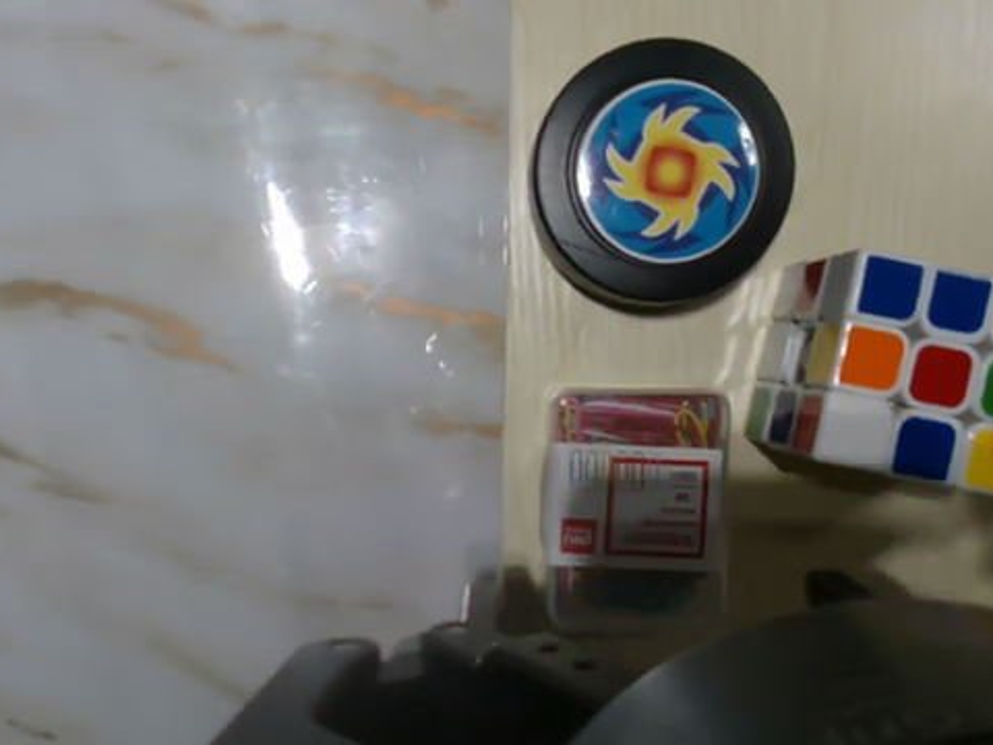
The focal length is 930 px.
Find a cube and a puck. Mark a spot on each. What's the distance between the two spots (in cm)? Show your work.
Cube: at (859, 352), depth: about 23.7 cm
Puck: at (663, 162), depth: about 25.6 cm
Offset in the image plane: about 7.0 cm
Depth offset = 25.6 - 23.7 = 1.9 cm
Straight-line distance = sqrt(offset in the image plane^2 + depth offset^2) = sqrt(7.0^2 + 1.9^2) = 7.3 cm
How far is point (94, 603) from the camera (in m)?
0.413
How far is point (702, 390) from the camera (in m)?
0.272
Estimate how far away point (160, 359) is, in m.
0.411
